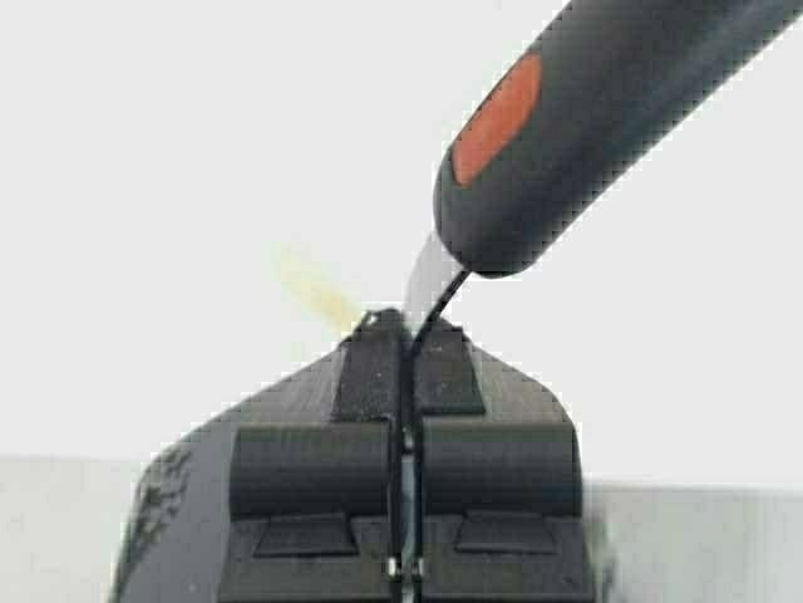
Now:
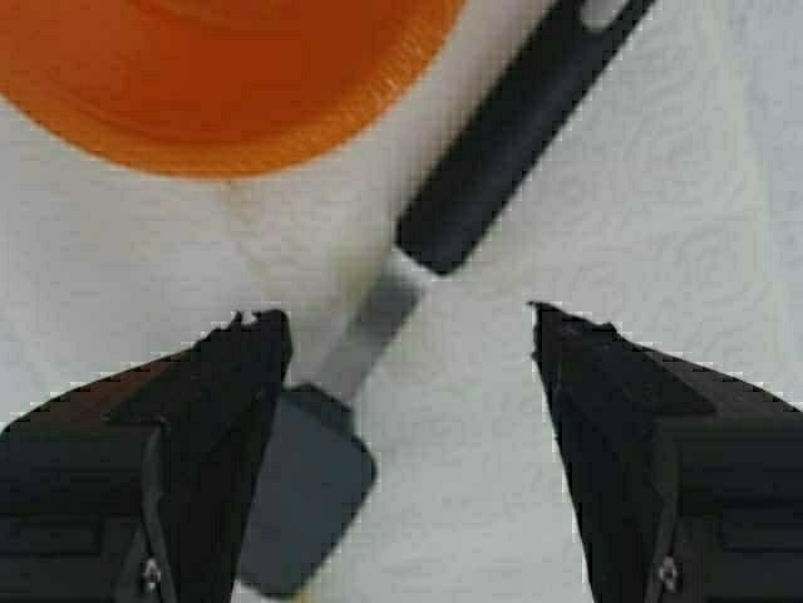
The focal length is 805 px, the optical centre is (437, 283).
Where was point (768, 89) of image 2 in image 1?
out of view
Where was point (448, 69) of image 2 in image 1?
out of view
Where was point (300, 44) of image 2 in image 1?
out of view
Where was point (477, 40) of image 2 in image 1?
out of view
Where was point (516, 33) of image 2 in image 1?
out of view
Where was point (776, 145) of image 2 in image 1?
out of view
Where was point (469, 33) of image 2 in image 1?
out of view
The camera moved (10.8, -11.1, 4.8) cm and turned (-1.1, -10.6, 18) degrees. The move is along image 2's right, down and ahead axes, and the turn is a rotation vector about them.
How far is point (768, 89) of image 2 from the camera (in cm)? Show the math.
Same point in image 1: out of view, so can't triangulate
Estimated depth ≈ 27.2 cm
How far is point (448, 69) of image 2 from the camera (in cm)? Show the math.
Same point in image 1: out of view, so can't triangulate
Estimated depth ≈ 28.0 cm
